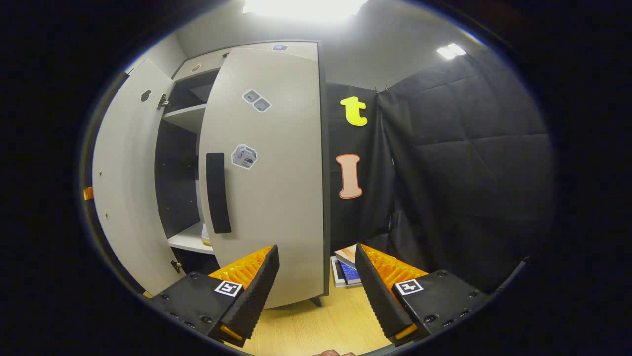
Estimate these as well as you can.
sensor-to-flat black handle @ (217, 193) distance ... 226 millimetres
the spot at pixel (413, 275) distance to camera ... 75 millimetres
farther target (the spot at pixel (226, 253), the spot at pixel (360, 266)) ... The spot at pixel (226, 253)
